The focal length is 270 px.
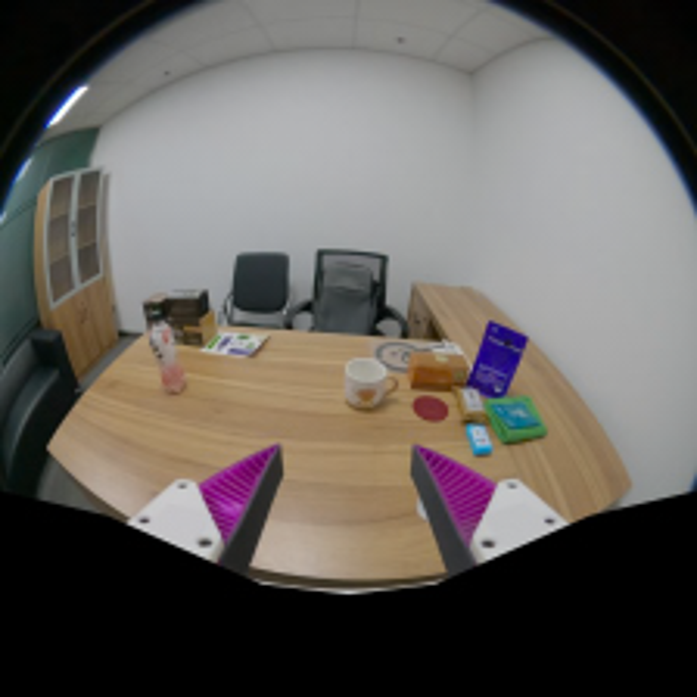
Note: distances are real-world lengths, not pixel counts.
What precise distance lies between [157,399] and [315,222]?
1.56m

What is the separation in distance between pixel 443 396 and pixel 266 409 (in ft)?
1.44

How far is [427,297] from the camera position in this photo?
1.38 m

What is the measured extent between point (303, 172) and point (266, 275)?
76.2cm

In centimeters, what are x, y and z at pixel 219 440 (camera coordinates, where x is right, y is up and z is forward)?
(-26.2, -18.7, 48.3)

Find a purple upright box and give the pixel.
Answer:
[502, 362]

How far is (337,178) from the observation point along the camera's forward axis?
157.9cm

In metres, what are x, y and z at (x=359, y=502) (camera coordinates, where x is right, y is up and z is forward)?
(0.017, -0.259, 0.402)

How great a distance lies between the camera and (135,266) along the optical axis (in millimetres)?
1785

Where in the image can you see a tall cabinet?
[76,266]

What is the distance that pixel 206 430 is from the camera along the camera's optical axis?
0.50 m

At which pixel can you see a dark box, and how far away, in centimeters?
(182, 315), 72.8 centimeters

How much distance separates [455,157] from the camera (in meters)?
1.46

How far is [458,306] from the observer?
129.1 cm

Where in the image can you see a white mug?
[371,384]

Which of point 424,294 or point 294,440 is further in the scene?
point 424,294

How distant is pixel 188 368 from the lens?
0.68 meters

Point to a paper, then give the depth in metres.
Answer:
(234, 343), 0.814 metres

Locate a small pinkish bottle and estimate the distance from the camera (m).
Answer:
[169, 353], 0.534 m

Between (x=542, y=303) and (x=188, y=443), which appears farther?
(x=542, y=303)

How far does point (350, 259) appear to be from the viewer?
5.094 ft

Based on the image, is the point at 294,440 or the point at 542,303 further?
the point at 542,303

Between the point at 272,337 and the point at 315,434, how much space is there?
43.7cm
